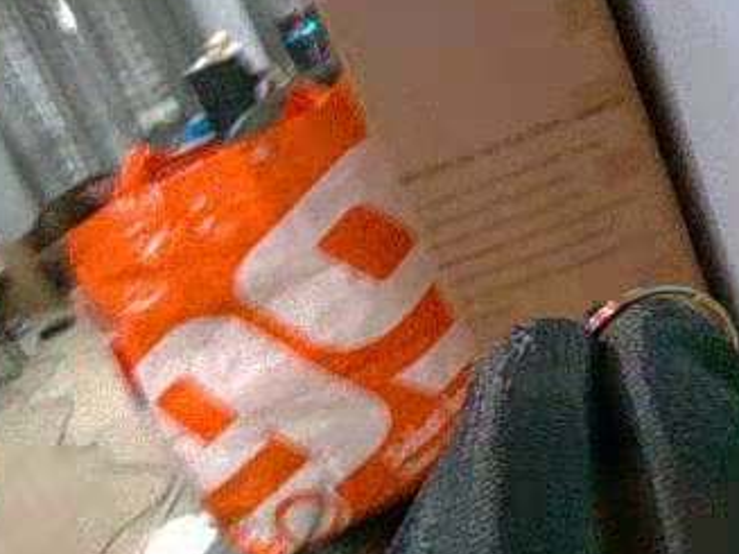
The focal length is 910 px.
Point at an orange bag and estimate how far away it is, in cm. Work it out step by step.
Pixel: (256, 270)
Opposite edges: (196, 152), (380, 504)
Apparent size = √((380 − 196)² + (504 − 152)²) = 397 px
True size ≈ 30.0 cm
Depth = focal length × true size / apparent size = 910 × 30.0 / 397 = 68.8 cm
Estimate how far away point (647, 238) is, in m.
0.56
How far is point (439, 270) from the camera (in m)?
0.59
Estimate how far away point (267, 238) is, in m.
0.66
